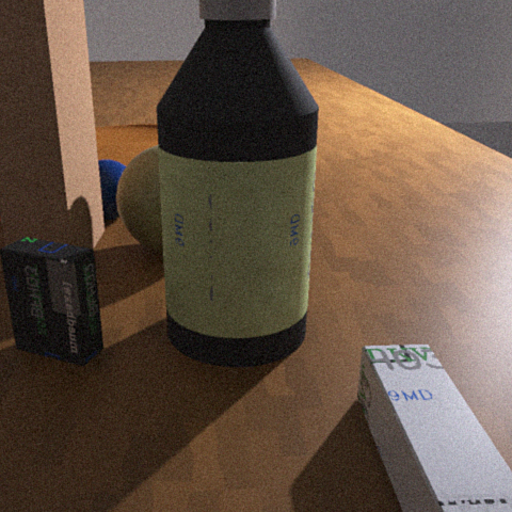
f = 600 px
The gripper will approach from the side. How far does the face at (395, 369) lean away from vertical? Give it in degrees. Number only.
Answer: 90
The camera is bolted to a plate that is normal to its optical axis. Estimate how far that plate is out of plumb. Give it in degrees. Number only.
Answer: 24
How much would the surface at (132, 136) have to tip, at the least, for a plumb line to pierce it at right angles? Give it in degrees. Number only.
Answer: 20
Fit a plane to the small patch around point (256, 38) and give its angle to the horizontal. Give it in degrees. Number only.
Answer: 56
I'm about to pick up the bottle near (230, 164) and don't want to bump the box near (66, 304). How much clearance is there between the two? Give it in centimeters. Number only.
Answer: 3.1
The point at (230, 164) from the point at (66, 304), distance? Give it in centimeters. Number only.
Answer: 9.2
